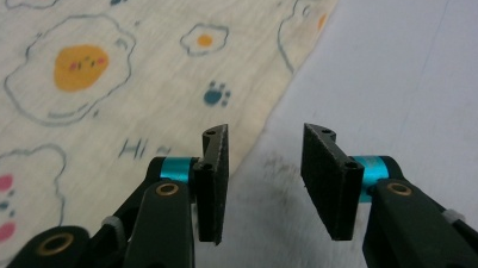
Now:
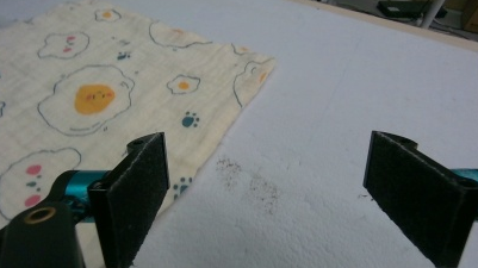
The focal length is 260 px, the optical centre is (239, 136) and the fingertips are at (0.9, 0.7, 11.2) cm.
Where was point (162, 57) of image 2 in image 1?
out of view
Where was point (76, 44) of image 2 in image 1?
out of view
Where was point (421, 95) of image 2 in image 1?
out of view
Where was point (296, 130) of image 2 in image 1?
[378, 108]
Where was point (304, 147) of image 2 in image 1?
[394, 136]
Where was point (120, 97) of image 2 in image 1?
[116, 63]
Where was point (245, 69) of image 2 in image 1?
[294, 10]
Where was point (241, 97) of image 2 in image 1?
[291, 55]
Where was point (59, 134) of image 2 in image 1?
[34, 123]
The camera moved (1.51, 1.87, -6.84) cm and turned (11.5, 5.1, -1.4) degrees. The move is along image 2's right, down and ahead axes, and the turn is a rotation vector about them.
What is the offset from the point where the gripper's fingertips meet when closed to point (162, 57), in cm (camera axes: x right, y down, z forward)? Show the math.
In image 1: out of view, so can't triangulate
Depth: about 26.5 cm
Right of the camera = (x - centre x) * depth / focal length = (162 - 239) * 26.5 / 260 = -7.8 cm
Down from the camera = (y - centre y) * depth / focal length = (57 - 136) * 26.5 / 260 = -8.1 cm
Offset = (right, down, depth) - fingertips = (-7.8, -8.1, 26.5) - (0.9, 0.7, 11.2) = (-8.7, -8.8, 15.3) cm
Between the fingers? no
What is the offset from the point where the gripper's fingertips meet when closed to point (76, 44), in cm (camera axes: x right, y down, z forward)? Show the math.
In image 1: out of view, so can't triangulate
Depth: about 27.7 cm
Right of the camera: about -17.5 cm
Down from the camera: about -9.9 cm
Offset = (right, down, depth) - fingertips = (-17.5, -9.9, 27.7) - (0.9, 0.7, 11.2) = (-18.4, -10.6, 16.5) cm
Between the fingers? no
